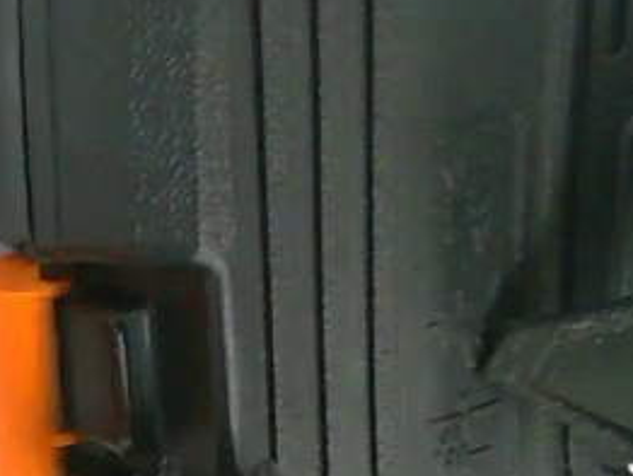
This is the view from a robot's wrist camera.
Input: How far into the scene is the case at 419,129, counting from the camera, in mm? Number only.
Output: 172
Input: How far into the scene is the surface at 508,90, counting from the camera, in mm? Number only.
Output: 186
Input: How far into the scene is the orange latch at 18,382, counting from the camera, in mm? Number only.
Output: 164
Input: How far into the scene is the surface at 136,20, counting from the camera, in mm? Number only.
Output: 141
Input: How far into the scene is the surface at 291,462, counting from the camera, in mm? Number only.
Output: 158
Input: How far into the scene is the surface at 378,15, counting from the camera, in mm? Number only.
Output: 163
